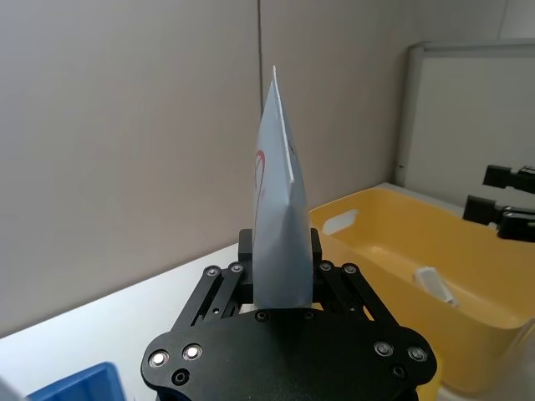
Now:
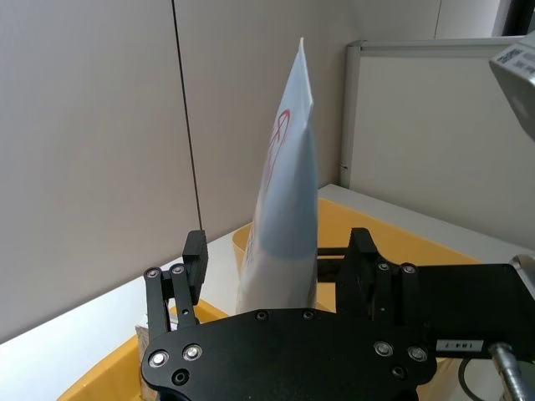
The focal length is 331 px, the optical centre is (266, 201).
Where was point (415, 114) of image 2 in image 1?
[479, 113]
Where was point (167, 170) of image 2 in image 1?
[241, 157]
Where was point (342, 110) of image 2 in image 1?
[400, 110]
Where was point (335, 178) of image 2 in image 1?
[390, 176]
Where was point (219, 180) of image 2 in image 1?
hidden
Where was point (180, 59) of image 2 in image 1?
[261, 57]
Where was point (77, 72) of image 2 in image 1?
[178, 66]
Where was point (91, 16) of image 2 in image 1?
[194, 18]
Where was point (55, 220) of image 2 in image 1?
[150, 194]
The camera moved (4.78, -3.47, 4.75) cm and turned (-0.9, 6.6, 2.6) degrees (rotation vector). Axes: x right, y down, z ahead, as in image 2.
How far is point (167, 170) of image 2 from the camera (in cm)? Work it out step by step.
Same point in image 1: (241, 157)
Lens distortion: small
Corrected for the turn = (241, 157) rotated by (0.9, -6.6, -2.6) degrees = (200, 153)
Disparity in x = 200 - 167 = 33 px
Pixels from centre = 200 - 266 = -66 px
Depth = (focal length * move right - pixels from centre * move ahead) / disparity = (331 * 4.78 - (-66) * 4.75) / 33 = (1582.18 - (-313.5)) / 33 = 1895.68 / 33 = 57.4 cm
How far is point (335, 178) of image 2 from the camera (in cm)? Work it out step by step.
Same point in image 1: (390, 176)
Lens distortion: small
Corrected for the turn = (390, 176) rotated by (0.9, -6.6, -2.6) degrees = (347, 167)
Disparity in x = 347 - 335 = 12 px
Pixels from centre = 347 - 266 = 81 px
Depth = (focal length * move right - pixels from centre * move ahead) / disparity = (331 * 4.78 - 81 * 4.75) / 12 = (1582.18 - 384.75) / 12 = 1197.43 / 12 = 99.8 cm
